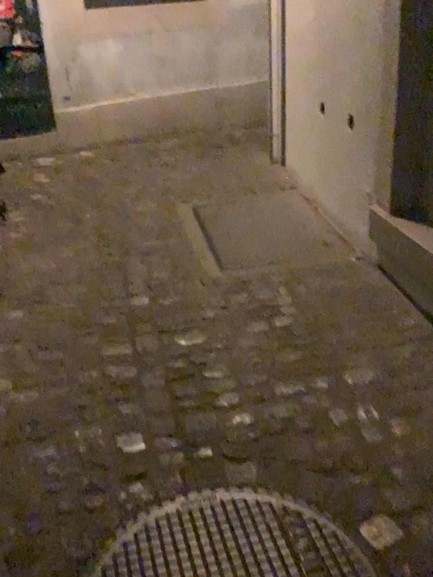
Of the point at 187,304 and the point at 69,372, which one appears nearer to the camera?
the point at 69,372

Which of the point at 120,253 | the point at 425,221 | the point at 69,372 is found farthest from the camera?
the point at 120,253

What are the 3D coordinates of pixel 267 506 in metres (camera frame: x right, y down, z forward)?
(0.13, 0.57, 1.77)

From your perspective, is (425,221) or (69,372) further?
(425,221)

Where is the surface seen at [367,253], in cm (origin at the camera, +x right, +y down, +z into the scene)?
(67, -16, 309)

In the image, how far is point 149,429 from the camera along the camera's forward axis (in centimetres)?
209

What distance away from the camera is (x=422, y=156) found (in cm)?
268

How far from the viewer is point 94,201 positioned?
4.03 meters

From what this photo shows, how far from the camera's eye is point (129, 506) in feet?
5.89

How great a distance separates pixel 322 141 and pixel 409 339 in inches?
58.2

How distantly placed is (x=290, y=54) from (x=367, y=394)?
8.19ft

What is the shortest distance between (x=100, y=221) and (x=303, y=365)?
1.78 meters

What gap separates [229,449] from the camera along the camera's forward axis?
6.53 ft

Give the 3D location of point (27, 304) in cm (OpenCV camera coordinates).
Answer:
(-78, 7, 283)

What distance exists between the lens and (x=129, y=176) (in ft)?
14.6

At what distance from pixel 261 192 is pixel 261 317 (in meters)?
1.48

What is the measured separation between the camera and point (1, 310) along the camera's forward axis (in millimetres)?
2772

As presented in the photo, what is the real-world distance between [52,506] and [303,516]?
0.66 metres

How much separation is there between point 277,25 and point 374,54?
163 cm

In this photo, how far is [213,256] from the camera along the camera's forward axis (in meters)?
3.22

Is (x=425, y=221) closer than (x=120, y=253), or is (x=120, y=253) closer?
(x=425, y=221)

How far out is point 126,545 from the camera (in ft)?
5.50

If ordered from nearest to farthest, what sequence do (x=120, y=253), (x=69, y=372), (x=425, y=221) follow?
(x=69, y=372)
(x=425, y=221)
(x=120, y=253)
